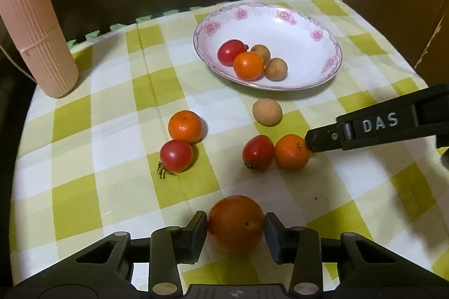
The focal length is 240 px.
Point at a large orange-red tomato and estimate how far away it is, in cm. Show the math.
Position in the image: (235, 223)
Edge pixels: (234, 253), (237, 195)
Size in pixels = sqrt((237 - 234)^2 + (253 - 195)^2) = 58 px
Physical size: about 3.6 cm
Distance = focal length * physical size / size in pixels = 240 * 3.6 / 58 = 14.9 cm
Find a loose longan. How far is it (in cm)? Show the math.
Position in the image: (266, 112)
Edge pixels: (252, 112), (282, 112)
Size in pixels = 282 - 252 = 30 px
Physical size: about 3.0 cm
Distance = focal length * physical size / size in pixels = 240 * 3.0 / 30 = 24.0 cm
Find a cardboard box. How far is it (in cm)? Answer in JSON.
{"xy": [407, 4], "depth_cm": 50.5}
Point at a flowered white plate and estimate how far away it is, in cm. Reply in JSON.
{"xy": [301, 26], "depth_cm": 29.7}
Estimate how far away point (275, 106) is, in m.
0.229
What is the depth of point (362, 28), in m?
0.338
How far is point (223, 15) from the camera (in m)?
0.289
